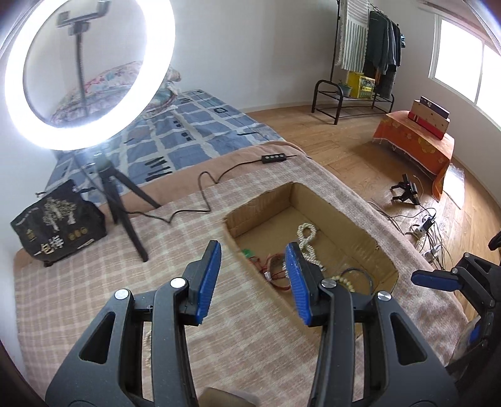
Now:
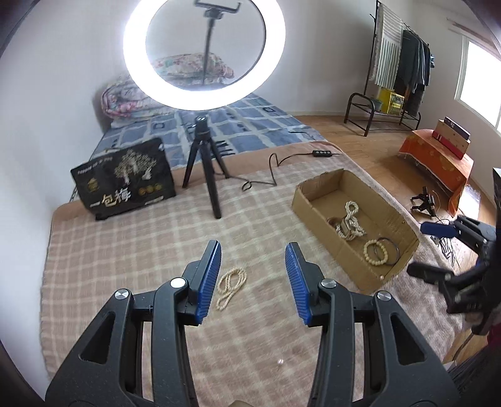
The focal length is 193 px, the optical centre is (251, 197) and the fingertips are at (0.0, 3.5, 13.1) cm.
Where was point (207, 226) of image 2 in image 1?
[132, 273]
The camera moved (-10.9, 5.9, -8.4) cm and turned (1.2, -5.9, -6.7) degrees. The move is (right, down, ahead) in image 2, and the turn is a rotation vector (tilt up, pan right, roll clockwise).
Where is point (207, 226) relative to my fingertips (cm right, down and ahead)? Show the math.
Same point in image 1: (132, 273)
Lens distortion: too large to triangulate
Estimated depth: about 37.9 cm
Right of the camera: about -8.9 cm
Down from the camera: about 5.9 cm
Offset = (right, down, depth) - fingertips = (-8.9, 5.9, 37.9) - (0.0, 3.5, 13.1) = (-8.9, 2.4, 24.8) cm
Between the fingers? no
